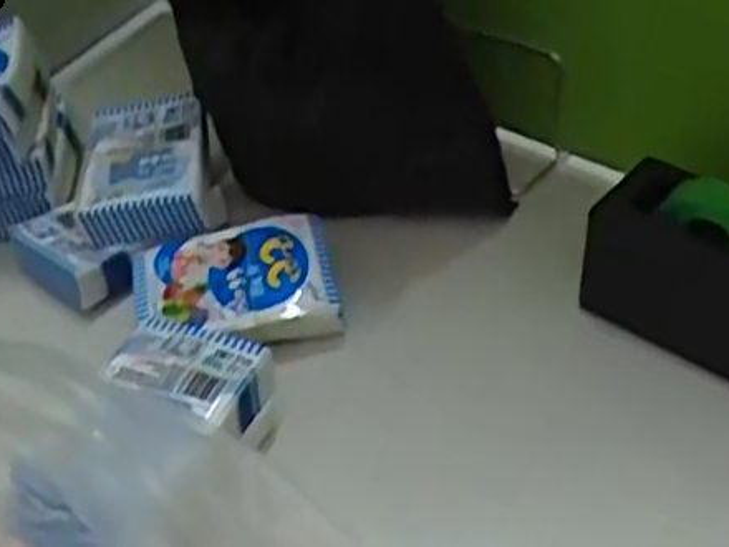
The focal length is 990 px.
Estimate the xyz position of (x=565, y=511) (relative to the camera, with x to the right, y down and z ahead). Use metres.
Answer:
(0.110, 0.130, 0.538)

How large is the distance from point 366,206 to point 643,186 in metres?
0.167

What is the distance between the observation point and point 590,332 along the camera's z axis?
1.742ft

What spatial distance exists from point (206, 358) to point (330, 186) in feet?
0.565

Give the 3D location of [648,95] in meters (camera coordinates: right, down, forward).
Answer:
(0.148, -0.093, 0.513)

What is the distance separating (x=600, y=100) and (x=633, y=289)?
0.435ft

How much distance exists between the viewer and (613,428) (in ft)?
1.669

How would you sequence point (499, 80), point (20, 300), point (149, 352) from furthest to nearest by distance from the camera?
point (499, 80) → point (20, 300) → point (149, 352)

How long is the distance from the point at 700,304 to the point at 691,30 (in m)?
0.141

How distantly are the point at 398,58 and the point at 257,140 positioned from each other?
0.092 meters

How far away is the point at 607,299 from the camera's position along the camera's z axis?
513 millimetres

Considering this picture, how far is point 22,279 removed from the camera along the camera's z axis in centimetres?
57.8

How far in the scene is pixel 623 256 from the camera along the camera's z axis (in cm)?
48.3

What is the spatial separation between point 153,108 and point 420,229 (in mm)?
184

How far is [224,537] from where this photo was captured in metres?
0.378

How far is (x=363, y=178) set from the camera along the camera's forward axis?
0.596 meters

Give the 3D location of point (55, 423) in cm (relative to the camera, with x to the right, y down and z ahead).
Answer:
(-10.6, 5.1, 34.2)

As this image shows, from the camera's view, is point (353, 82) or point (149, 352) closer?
point (149, 352)

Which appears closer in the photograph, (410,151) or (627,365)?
(627,365)

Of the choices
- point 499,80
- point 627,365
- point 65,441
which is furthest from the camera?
point 499,80

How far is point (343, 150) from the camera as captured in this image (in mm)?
588

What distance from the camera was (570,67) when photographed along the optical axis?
22.30 inches
